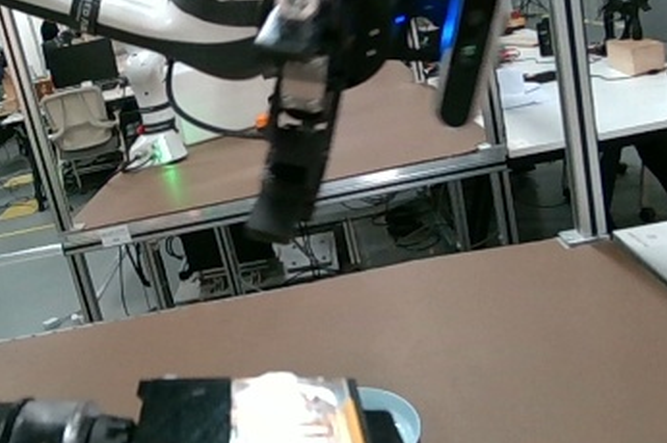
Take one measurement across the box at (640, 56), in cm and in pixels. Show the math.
Physical span ≈ 19.2 cm
Edges: (608, 58), (664, 55)
Span in the image = √((664 - 608)² + (58 - 55)²) = 56 px
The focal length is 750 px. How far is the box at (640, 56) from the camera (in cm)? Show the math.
Distance = focal length · physical span / span in the image = 750 · 19.2 / 56 = 257.1 cm
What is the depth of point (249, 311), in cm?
125.8
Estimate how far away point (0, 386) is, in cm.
118.0
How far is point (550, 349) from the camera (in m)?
0.946
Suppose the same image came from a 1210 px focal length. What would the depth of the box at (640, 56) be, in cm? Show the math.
Distance = focal length · physical span / span in the image = 1210 · 19.2 / 56 = 414.9 cm
